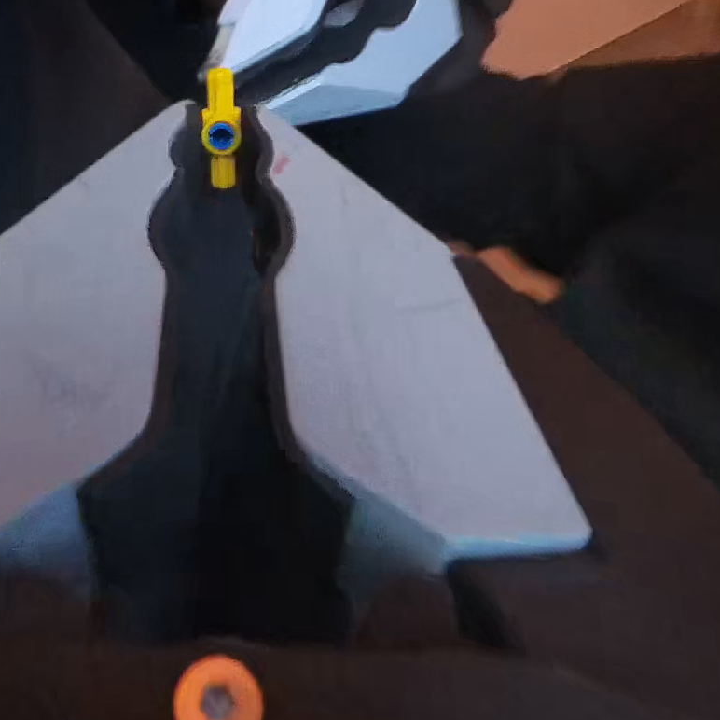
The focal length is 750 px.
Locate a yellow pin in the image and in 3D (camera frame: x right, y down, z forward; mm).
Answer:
(219, 131), at (-25, -39, 123)

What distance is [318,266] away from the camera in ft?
0.31

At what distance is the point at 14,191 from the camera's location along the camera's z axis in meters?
0.27

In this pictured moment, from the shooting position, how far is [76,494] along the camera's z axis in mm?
68

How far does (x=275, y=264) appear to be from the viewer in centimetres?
9.9

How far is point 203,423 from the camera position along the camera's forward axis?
0.30 metres

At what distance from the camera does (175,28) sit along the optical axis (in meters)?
0.78

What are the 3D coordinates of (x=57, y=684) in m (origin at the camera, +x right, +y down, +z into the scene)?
(-0.021, 0.021, 0.054)

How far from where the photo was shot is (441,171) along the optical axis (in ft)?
1.42

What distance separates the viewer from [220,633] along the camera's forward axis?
255 millimetres

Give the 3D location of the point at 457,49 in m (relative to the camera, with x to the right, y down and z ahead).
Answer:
(0.028, -0.094, 0.220)
